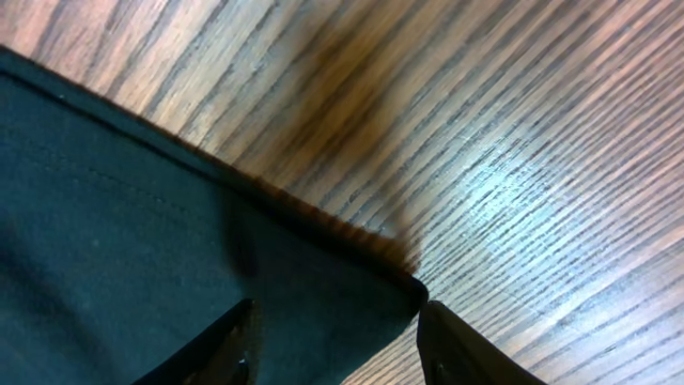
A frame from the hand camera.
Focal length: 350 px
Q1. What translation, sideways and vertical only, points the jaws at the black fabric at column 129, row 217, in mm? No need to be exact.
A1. 62 mm left; 22 mm up

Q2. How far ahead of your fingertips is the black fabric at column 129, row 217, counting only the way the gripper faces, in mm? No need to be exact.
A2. 17 mm

